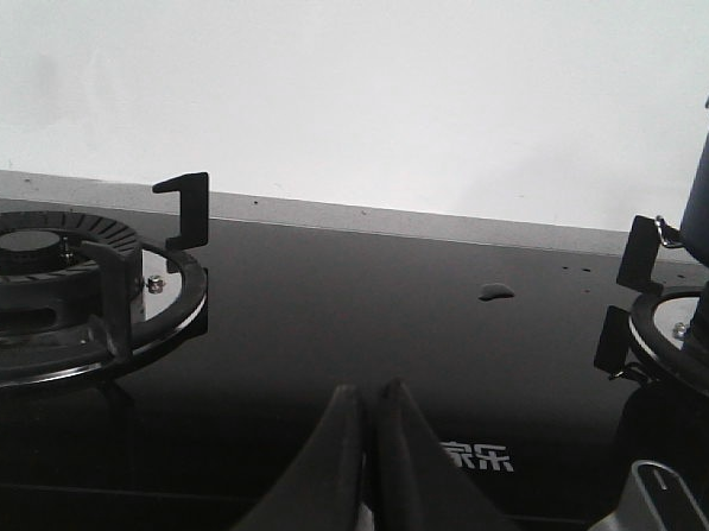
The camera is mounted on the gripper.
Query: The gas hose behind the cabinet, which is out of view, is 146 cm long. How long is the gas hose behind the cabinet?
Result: The gas hose is 146 cm long.
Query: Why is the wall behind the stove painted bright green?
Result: It isn't green; it's white or pale grey.
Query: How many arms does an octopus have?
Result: An octopus has eight arms.
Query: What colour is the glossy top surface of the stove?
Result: The stove's top surface is black.
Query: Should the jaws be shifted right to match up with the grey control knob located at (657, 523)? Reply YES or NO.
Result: YES
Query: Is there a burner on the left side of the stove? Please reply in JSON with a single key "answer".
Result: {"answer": "yes"}
